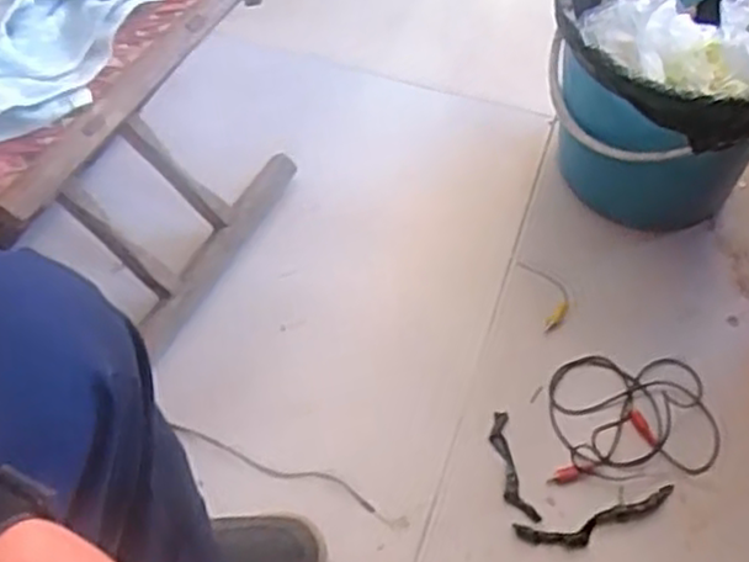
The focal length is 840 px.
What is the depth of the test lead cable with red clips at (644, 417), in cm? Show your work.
Opposite edges: (549, 421), (717, 421)
Real size ≈ 16.5 cm
Size in the image = 717 − 549 = 168 px
Distance = focal length × real size ÷ size in the image = 840 × 16.5 ÷ 168 = 82.5 cm
